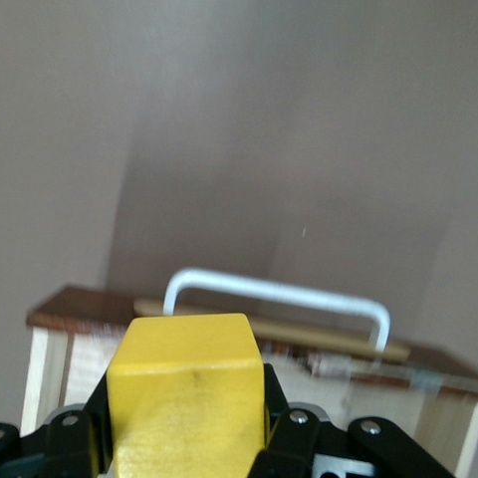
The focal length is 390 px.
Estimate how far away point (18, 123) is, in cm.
37.9
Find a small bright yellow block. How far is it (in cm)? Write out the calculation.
Pixel: (186, 392)
Opposite edges: (109, 395), (263, 395)
Size in the image = 263 − 109 = 154 px
Physical size ≈ 4.9 cm
Depth = focal length × physical size / size in the image = 390 × 4.9 / 154 = 12.4 cm
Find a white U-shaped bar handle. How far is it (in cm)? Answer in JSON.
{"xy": [204, 279], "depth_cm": 26.5}
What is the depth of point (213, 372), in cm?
12.0
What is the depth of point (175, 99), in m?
0.38
